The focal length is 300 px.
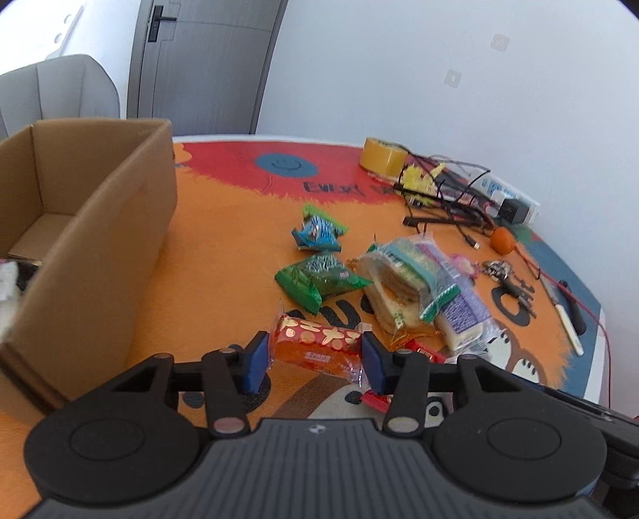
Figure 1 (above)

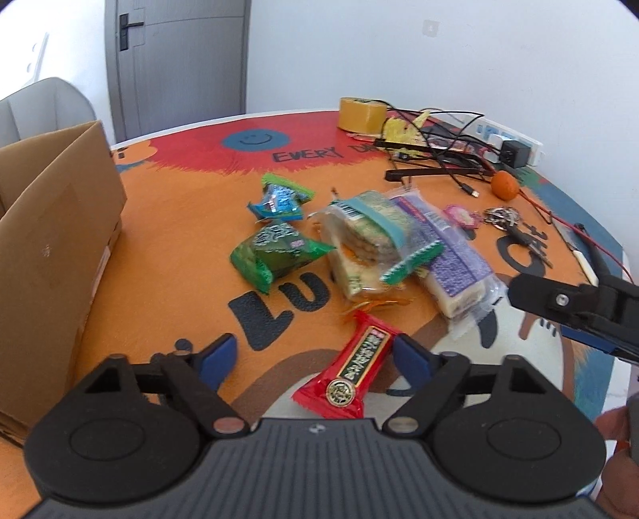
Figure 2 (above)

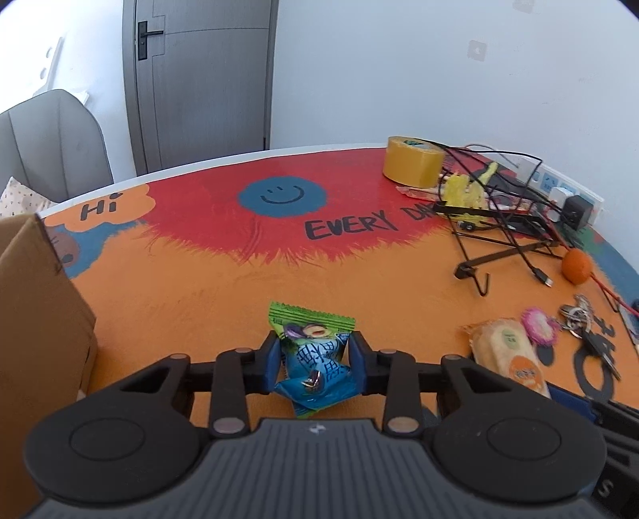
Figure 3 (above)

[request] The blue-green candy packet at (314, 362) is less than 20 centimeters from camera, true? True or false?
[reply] true
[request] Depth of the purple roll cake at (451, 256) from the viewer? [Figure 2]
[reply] roughly 19.3 centimeters
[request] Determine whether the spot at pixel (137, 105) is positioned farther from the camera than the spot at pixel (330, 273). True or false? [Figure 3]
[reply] true
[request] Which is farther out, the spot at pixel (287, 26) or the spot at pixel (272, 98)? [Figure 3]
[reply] the spot at pixel (272, 98)
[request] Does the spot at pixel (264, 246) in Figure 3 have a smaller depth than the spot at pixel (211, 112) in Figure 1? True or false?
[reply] true
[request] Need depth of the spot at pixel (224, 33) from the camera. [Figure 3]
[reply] roughly 122.7 centimeters
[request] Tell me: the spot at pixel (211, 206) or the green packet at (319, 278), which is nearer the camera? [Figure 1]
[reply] the green packet at (319, 278)
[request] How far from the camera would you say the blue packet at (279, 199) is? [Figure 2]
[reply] roughly 23.0 centimeters
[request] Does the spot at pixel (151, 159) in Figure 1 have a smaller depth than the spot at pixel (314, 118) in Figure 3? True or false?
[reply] true
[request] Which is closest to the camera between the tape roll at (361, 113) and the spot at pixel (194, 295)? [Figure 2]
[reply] the spot at pixel (194, 295)
